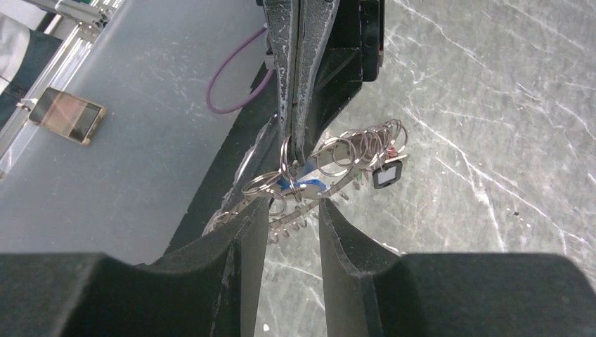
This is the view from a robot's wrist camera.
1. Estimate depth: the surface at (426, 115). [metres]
0.450 m
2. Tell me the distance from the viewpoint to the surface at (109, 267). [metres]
0.034 m
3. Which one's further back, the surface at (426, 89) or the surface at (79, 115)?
the surface at (79, 115)
